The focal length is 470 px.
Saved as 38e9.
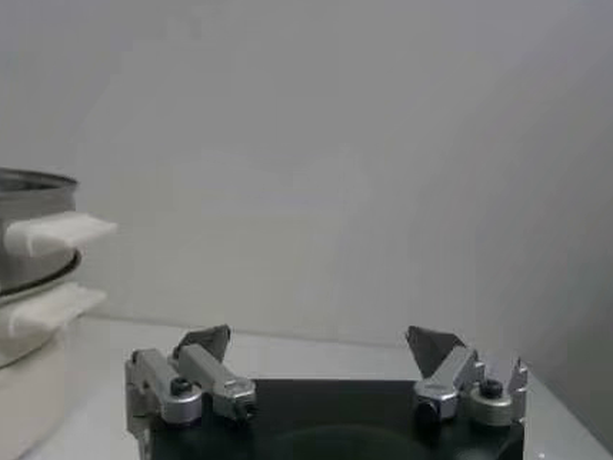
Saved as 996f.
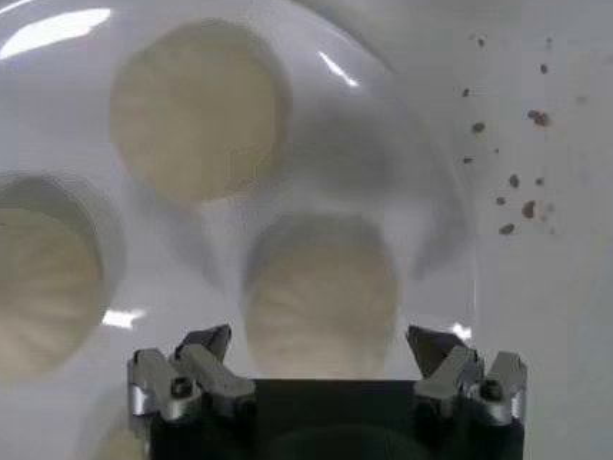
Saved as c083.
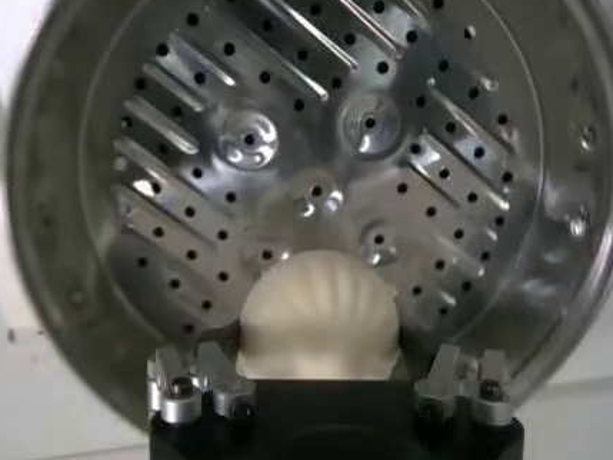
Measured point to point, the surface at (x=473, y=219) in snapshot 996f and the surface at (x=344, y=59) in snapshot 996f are 12 cm apart.
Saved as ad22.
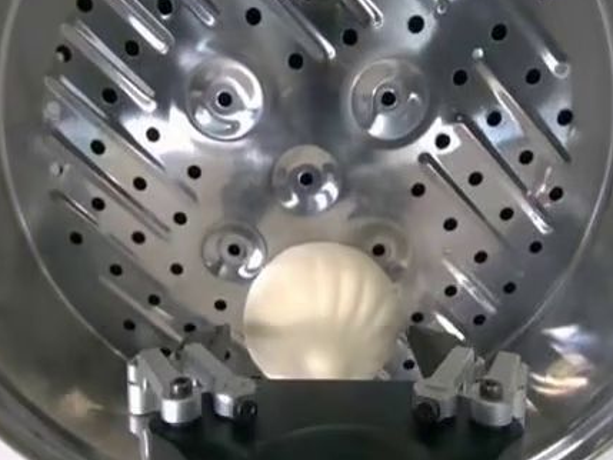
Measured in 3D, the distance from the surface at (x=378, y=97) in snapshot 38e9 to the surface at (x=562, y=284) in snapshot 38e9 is 34 cm.
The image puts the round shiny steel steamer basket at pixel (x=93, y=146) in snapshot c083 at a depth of 25 cm.
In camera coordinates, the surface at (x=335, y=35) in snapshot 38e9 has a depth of 60 cm.
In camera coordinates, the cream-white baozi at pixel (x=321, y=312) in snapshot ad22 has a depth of 23 cm.
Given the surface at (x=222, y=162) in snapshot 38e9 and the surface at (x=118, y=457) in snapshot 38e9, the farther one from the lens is the surface at (x=222, y=162) in snapshot 38e9.
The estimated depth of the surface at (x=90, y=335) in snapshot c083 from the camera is 24 cm.
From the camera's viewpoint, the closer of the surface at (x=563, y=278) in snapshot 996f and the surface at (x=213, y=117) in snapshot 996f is the surface at (x=213, y=117) in snapshot 996f.
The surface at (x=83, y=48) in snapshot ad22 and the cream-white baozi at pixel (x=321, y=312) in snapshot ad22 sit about 16 cm from each other.
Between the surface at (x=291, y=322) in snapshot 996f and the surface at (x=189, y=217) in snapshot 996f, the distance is 8 cm.
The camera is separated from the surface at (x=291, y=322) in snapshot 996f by 26 cm.
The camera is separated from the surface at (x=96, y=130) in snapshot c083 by 25 cm.
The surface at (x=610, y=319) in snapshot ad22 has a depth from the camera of 21 cm.
